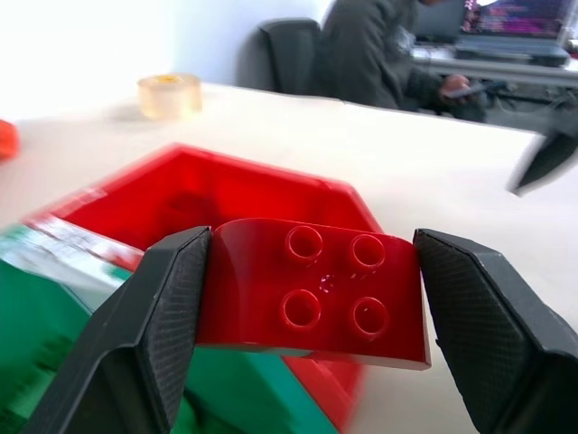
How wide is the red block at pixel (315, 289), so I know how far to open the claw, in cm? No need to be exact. 3 cm
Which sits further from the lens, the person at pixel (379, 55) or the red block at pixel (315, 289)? the person
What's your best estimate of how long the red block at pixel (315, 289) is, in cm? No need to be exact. 6 cm
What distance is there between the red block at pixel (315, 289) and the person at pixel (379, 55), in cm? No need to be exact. 94 cm
